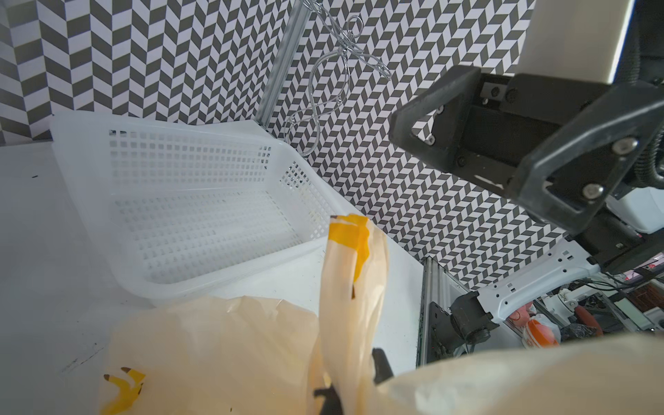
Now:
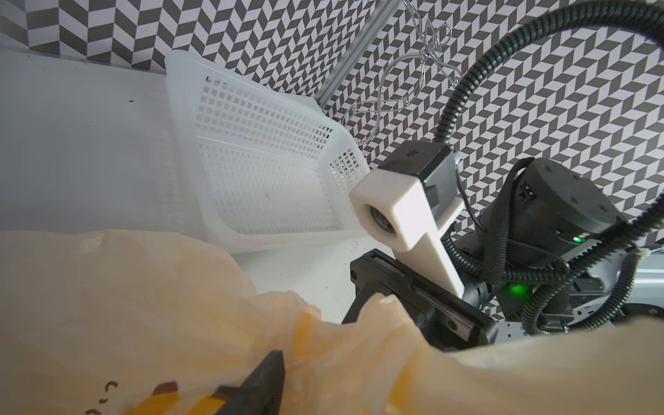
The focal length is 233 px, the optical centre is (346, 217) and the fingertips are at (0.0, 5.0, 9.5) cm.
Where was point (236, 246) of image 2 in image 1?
[175, 296]
